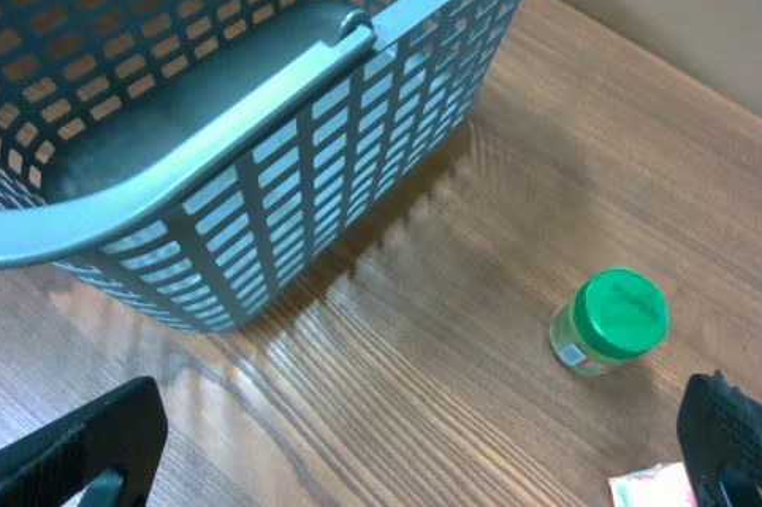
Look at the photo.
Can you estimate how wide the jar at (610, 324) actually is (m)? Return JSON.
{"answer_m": 0.062}
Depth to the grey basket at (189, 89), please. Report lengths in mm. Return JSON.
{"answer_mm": 506}
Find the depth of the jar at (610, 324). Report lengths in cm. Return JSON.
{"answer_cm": 37.4}
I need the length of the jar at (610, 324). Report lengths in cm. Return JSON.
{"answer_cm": 9.5}
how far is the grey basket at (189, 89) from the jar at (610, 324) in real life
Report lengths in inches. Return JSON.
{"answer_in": 17.4}
